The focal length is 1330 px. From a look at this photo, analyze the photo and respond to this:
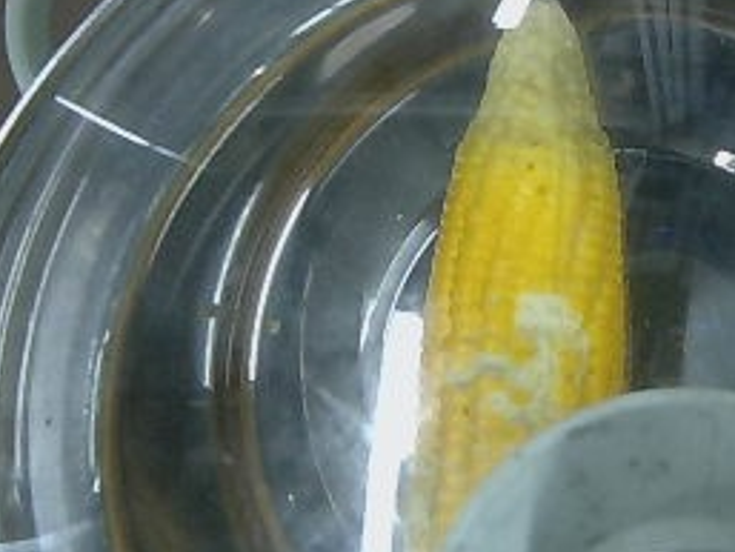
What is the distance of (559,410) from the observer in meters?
0.289

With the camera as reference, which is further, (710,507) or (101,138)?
(101,138)

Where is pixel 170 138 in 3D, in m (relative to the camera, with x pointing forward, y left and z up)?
(0.248, 0.035, 0.025)

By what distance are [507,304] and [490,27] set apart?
0.060 meters

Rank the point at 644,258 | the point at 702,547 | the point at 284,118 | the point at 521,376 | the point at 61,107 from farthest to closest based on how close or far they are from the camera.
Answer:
the point at 644,258, the point at 521,376, the point at 284,118, the point at 61,107, the point at 702,547

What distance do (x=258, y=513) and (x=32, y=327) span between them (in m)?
0.082

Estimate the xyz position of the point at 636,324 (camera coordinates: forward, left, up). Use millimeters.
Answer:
(341, -69, -13)

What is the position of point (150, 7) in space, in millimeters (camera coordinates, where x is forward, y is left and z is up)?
(229, 36, 45)

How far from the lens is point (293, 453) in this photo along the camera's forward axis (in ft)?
1.040

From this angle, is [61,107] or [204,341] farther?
[204,341]

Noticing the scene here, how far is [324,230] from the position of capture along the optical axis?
0.311 m

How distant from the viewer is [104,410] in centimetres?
25.8

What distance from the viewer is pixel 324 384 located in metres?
0.325

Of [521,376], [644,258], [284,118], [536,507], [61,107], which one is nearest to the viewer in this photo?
[536,507]

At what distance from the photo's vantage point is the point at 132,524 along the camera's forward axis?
26.3 centimetres

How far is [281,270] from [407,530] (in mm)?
68

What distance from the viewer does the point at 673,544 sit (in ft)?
0.500

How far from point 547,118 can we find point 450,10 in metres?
0.043

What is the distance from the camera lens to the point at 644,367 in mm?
335

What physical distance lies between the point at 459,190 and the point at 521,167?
0.051 feet

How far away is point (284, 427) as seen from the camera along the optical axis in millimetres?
315

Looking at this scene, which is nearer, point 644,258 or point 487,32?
point 487,32
